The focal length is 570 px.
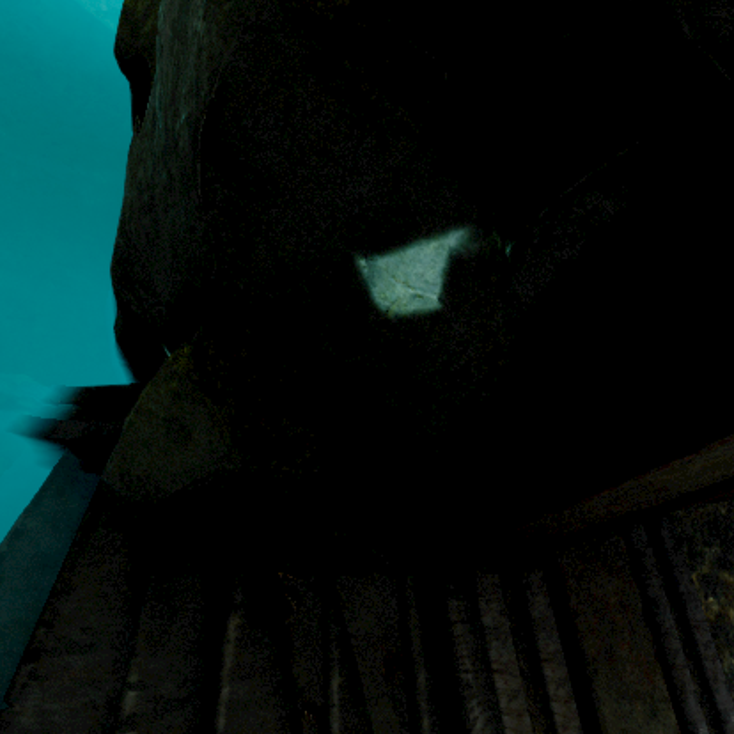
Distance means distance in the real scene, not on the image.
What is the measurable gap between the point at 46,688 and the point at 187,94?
317 cm

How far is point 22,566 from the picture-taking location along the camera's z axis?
365 cm

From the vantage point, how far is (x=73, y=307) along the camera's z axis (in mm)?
5357

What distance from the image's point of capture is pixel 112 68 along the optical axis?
698cm

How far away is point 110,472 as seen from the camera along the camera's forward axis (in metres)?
2.83

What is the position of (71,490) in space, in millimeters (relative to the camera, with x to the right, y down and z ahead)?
(-2017, 890, 3997)

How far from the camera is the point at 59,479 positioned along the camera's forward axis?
13.1 feet

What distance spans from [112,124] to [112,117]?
0.10m

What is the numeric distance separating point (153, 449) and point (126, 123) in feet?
17.1

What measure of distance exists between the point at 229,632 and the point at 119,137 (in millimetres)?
5420

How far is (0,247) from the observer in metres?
5.37

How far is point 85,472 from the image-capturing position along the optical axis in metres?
4.09

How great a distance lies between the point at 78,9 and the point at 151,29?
14.1 ft

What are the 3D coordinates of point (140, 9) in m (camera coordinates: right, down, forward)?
(-1.37, -2.16, 4.00)

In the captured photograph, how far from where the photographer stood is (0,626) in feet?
11.3

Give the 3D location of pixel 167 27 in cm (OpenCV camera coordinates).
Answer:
(-79, -134, 260)

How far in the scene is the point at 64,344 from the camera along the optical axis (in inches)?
203
